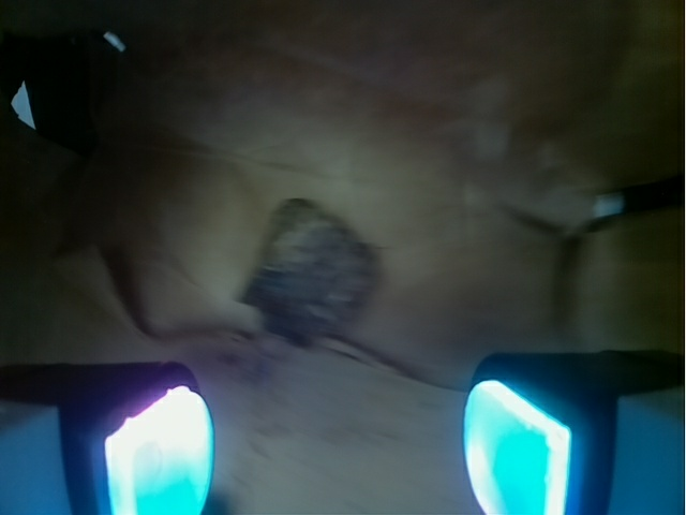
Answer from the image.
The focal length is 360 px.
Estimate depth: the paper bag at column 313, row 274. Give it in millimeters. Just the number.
103
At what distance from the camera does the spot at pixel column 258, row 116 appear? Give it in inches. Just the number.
4.3
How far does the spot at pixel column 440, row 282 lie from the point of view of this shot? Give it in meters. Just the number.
0.102
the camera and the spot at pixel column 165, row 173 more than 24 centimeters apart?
Nope.
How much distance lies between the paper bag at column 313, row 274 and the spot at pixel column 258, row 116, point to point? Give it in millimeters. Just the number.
51
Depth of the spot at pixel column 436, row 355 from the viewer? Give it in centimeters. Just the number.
9.8
